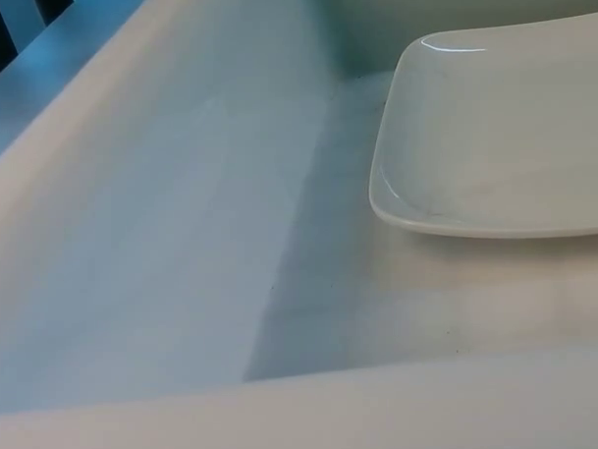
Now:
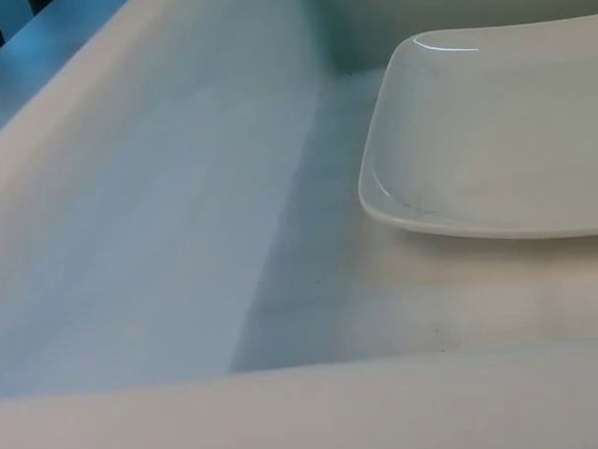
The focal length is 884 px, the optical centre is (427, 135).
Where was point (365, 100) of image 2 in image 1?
[374, 103]
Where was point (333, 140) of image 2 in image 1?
[343, 144]
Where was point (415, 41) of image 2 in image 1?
[423, 43]
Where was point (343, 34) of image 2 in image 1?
[350, 38]
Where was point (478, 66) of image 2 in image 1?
[486, 66]
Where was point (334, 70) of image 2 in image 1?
[343, 73]
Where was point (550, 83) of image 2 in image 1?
[558, 81]
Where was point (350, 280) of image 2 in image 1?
[362, 284]
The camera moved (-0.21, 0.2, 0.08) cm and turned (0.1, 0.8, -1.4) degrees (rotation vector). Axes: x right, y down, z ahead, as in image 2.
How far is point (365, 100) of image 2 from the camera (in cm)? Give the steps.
Same point in image 1: (374, 103)
Lens distortion: small
Without the rotation = (374, 103) rotated by (-0.1, -0.8, 1.4) degrees = (362, 103)
Parallax in x = 362 - 365 = -3 px, too small to triangulate
Estimated depth ~ 55.7 cm
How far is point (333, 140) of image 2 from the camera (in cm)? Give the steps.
Same point in image 1: (343, 144)
Lens distortion: small
Without the rotation = (343, 144) rotated by (-0.1, -0.8, 1.4) degrees = (330, 143)
Parallax in x = 330 - 333 = -3 px, too small to triangulate
Estimated depth ~ 51.8 cm
